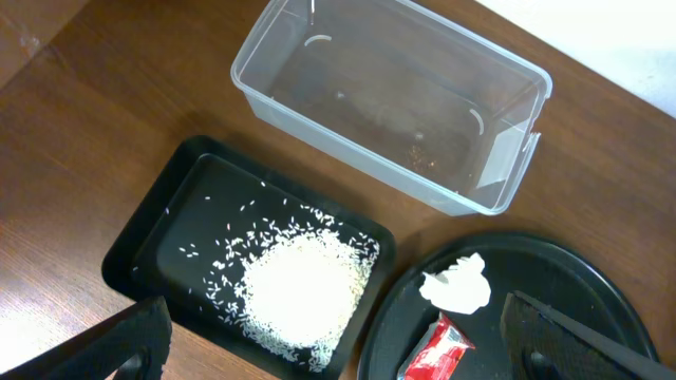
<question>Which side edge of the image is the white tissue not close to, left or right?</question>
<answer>Left</answer>
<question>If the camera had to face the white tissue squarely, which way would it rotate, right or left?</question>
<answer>Right</answer>
